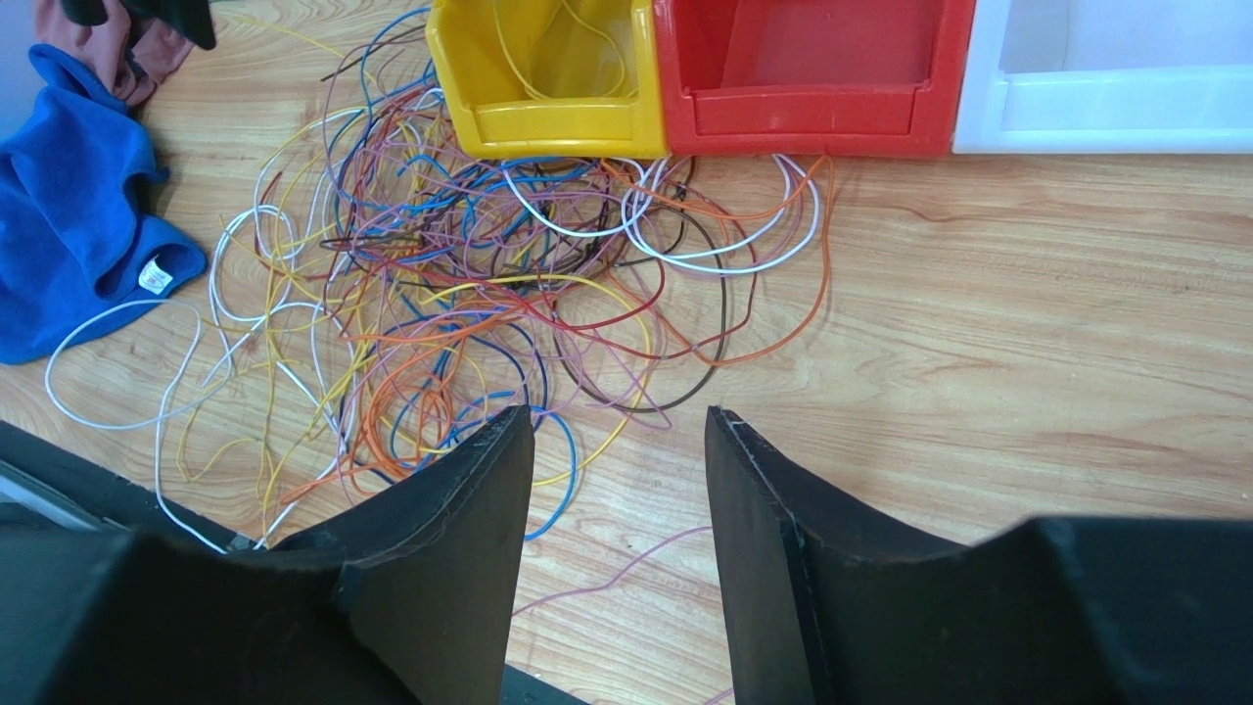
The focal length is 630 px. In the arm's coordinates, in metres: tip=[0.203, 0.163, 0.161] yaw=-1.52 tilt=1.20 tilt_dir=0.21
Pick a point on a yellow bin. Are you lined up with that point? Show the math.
Yellow bin: pixel (545, 62)
Going straight down, the gripper lands at: (744, 476)
Gap right in the picture ≈ -0.101 m
Gap up in the picture ≈ 0.245 m
Picture right, in the arm's axes = (cos(yaw), sin(yaw)) = (cos(-1.52), sin(-1.52)) = (0.051, -0.999)
Picture up, in the arm's axes = (-sin(yaw), cos(yaw)) = (0.999, 0.051)
Move = gap right × picture right + gap up × picture up = -0.101 × (0.051, -0.999) + 0.245 × (0.999, 0.051) = (0.240, 0.113) m
Target = tip + move = (0.203, 0.163) + (0.240, 0.113) = (0.443, 0.276) m
Distance to move = √(0.240² + 0.113²) = 0.265 m
Lined up (within 0.02 m)? 0.265 ≥ 0.02, so no
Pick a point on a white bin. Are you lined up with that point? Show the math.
White bin: pixel (1098, 74)
Going straight down, the gripper lands at: (744, 476)
Gap right in the picture ≈ 0.144 m
Gap up in the picture ≈ 0.129 m
Picture right, in the arm's axes = (cos(yaw), sin(yaw)) = (cos(-1.52), sin(-1.52)) = (0.051, -0.999)
Picture up, in the arm's axes = (-sin(yaw), cos(yaw)) = (0.999, 0.051)
Move = gap right × picture right + gap up × picture up = 0.144 × (0.051, -0.999) + 0.129 × (0.999, 0.051) = (0.136, -0.137) m
Target = tip + move = (0.203, 0.163) + (0.136, -0.137) = (0.339, 0.026) m
Distance to move = √(0.136² + (-0.137)²) = 0.193 m
Lined up (within 0.02 m)? 0.193 ≥ 0.02, so no
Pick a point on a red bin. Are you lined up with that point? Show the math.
Red bin: pixel (828, 99)
Going straight down, the gripper lands at: (744, 476)
Gap right in the picture ≈ 0.054 m
Gap up in the picture ≈ 0.145 m
Picture right, in the arm's axes = (cos(yaw), sin(yaw)) = (cos(-1.52), sin(-1.52)) = (0.051, -0.999)
Picture up, in the arm's axes = (-sin(yaw), cos(yaw)) = (0.999, 0.051)
Move = gap right × picture right + gap up × picture up = 0.054 × (0.051, -0.999) + 0.145 × (0.999, 0.051) = (0.148, -0.047) m
Target = tip + move = (0.203, 0.163) + (0.148, -0.047) = (0.351, 0.116) m
Distance to move = √(0.148² + (-0.047)²) = 0.155 m
Lined up (within 0.02 m)? 0.155 ≥ 0.02, so no
